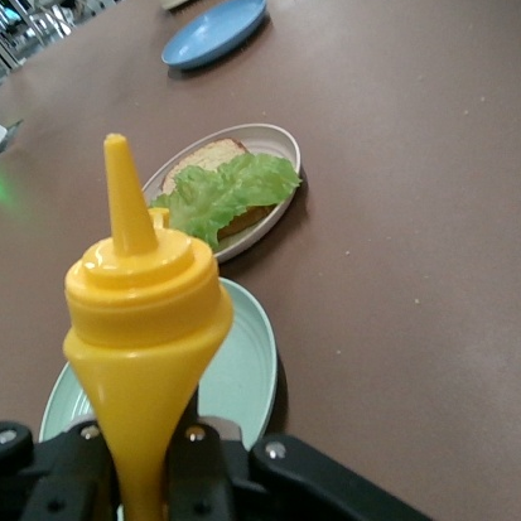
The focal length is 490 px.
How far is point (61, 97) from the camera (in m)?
1.084
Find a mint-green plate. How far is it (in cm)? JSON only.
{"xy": [237, 385], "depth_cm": 33.5}
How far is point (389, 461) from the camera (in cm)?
26.0
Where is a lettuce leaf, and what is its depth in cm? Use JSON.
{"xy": [208, 198], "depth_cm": 44.3}
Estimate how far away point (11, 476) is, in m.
0.102
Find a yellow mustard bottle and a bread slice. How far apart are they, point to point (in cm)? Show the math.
Yellow mustard bottle: at (146, 299), depth ≈ 10.8 cm
Bread slice: at (222, 149), depth ≈ 52.0 cm
Offset in the image plane ≈ 9.9 cm
Depth offset = 52.0 - 10.8 = 41.2 cm
Total distance = √(offset in the image plane² + depth offset²) = √(9.9² + 41.2²) = 42.4 cm
